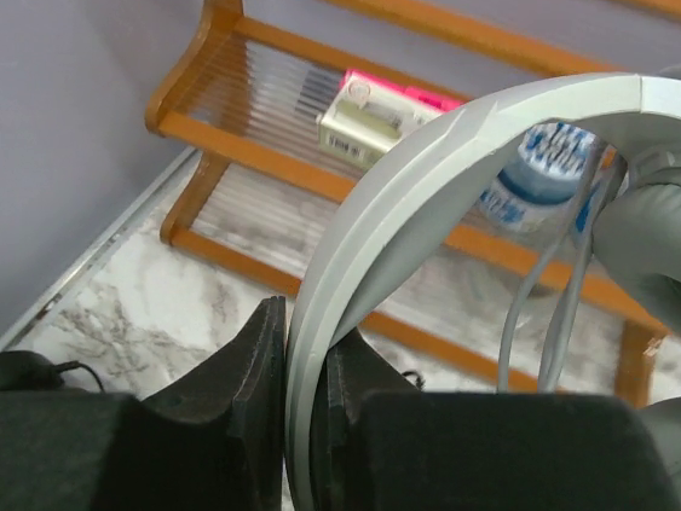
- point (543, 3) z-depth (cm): 33
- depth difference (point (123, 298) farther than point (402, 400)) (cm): 44
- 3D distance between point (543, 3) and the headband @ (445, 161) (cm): 31
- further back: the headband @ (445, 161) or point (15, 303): point (15, 303)
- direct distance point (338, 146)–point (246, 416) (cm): 32
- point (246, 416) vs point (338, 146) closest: point (246, 416)
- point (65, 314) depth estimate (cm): 46
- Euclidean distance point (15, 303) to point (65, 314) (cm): 7
